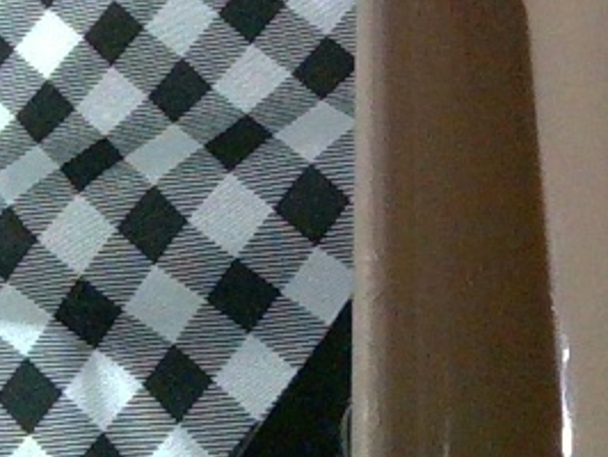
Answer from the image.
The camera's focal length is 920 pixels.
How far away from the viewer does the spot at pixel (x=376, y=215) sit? Around 8.0 centimeters
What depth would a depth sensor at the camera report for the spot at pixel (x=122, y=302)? Around 16.8 centimeters
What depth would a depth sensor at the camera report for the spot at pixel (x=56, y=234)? Around 17.4 centimeters
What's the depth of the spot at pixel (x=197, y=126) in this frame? Around 16.8 centimeters
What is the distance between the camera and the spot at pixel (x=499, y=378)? Around 8.3 centimeters
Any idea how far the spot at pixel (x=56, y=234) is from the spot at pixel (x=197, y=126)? Around 3.3 centimeters
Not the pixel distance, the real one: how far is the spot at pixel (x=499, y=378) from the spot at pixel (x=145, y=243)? Around 9.6 centimeters
